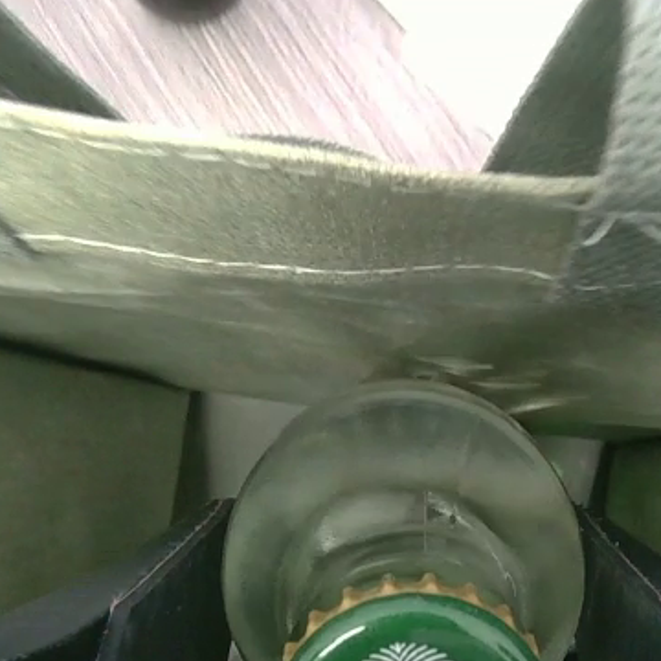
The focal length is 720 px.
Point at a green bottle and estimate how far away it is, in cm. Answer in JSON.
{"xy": [406, 562], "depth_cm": 9.7}
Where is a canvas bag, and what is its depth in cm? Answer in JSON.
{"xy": [120, 246], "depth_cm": 11.5}
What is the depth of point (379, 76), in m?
0.37
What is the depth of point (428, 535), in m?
0.10
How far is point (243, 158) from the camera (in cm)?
8.4
